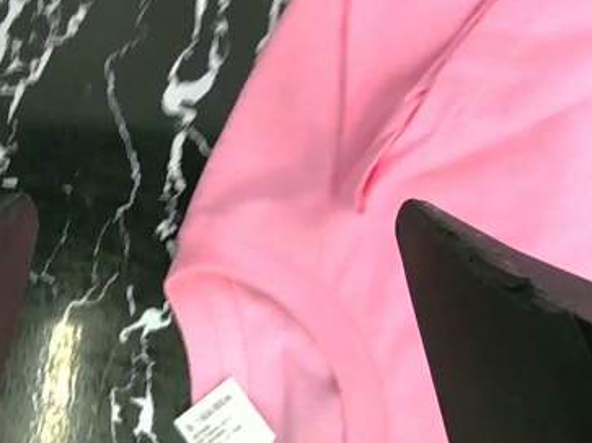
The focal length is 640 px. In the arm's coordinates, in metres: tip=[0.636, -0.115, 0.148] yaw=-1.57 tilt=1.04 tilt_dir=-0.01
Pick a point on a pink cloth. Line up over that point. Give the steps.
Pink cloth: pixel (553, 100)
Where the gripper would land: (211, 232)
Error right in the picture ≈ 0.148 m
Error up in the picture ≈ 0.059 m
Picture right, in the arm's axes = (cos(yaw), sin(yaw)) = (cos(-1.57), sin(-1.57)) = (0.001, -1.000)
Picture up, in the arm's axes = (-sin(yaw), cos(yaw)) = (1.000, 0.001)
Move = error right × picture right + error up × picture up = 0.148 × (0.001, -1.000) + 0.059 × (1.000, 0.001) = (0.059, -0.148) m
New position = tip + move = (0.636, -0.115) + (0.059, -0.148) = (0.695, -0.263) m
Length of the move = √(0.059² + (-0.148)²) = 0.159 m
Lined up to begin with (within 0.02 m)? 0.159 ≥ 0.02, so no
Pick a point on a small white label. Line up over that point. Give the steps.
Small white label: pixel (227, 434)
Where the gripper would land: (211, 232)
Error right in the picture ≈ 0.008 m
Error up in the picture ≈ -0.083 m
Picture right, in the arm's axes = (cos(yaw), sin(yaw)) = (cos(-1.57), sin(-1.57)) = (0.001, -1.000)
Picture up, in the arm's axes = (-sin(yaw), cos(yaw)) = (1.000, 0.001)
Move = error right × picture right + error up × picture up = 0.008 × (0.001, -1.000) + (-0.083) × (1.000, 0.001) = (-0.083, -0.008) m
New position = tip + move = (0.636, -0.115) + (-0.083, -0.008) = (0.553, -0.123) m
Length of the move = √((-0.083)² + (-0.008)²) = 0.083 m
Lined up to begin with (within 0.02 m)? 0.083 ≥ 0.02, so no
